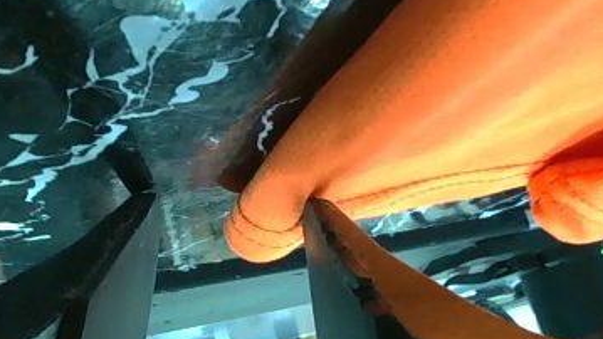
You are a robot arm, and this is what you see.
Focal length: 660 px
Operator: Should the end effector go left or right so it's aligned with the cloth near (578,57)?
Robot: right
